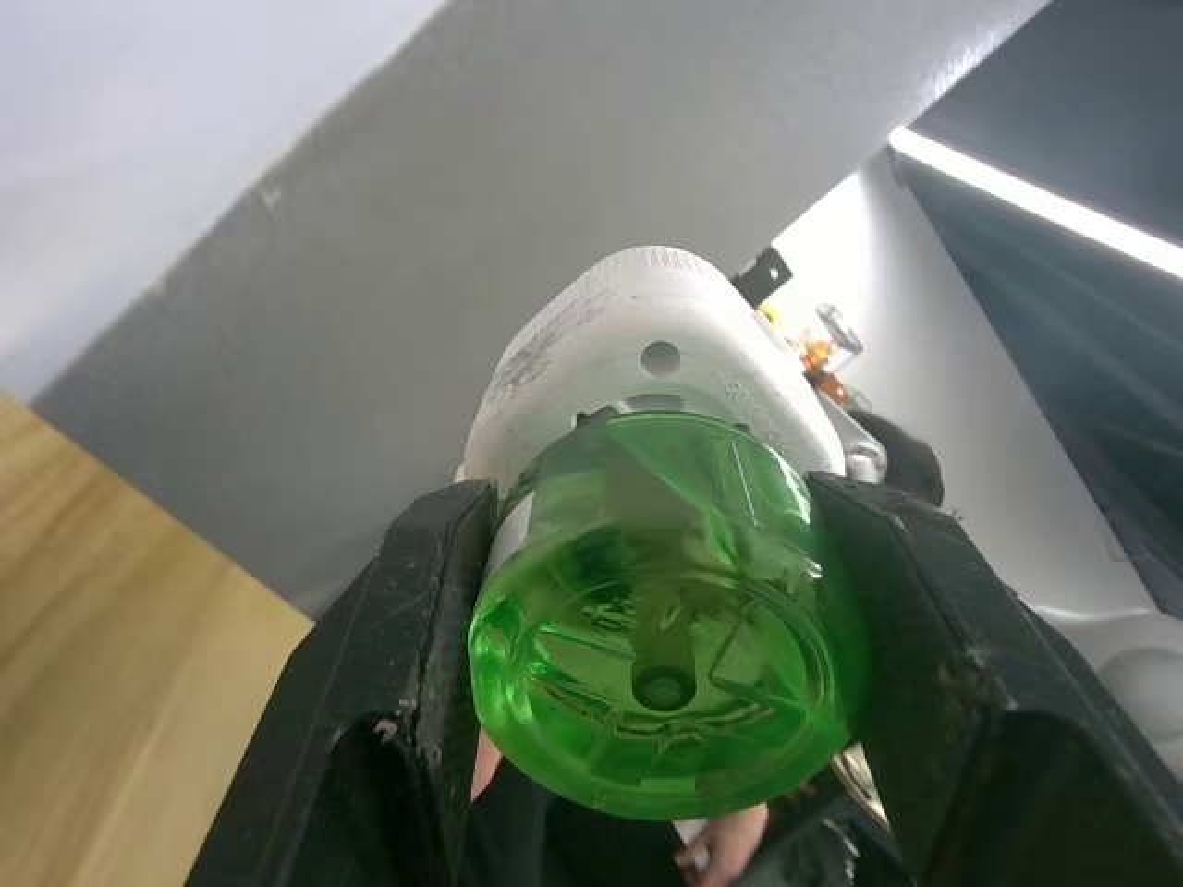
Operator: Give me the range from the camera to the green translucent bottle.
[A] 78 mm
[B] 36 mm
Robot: A
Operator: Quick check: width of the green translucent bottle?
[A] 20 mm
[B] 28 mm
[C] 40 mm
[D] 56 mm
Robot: C
